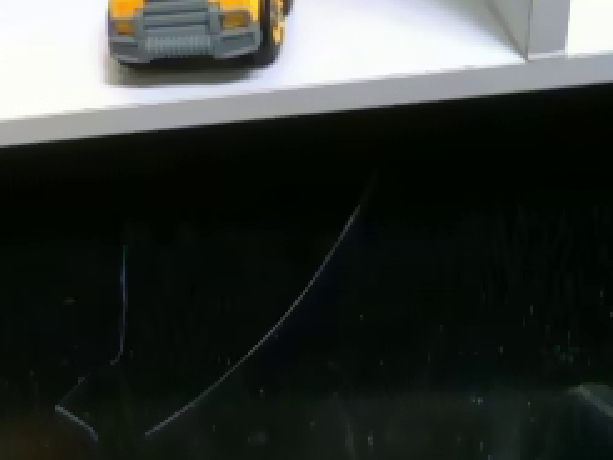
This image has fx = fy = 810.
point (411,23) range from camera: 0.327 m
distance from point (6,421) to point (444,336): 0.165 m
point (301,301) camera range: 0.337 m
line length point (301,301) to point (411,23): 0.117 m
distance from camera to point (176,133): 0.445 m
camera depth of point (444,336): 0.320 m
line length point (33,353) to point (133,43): 0.133 m
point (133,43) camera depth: 0.283 m
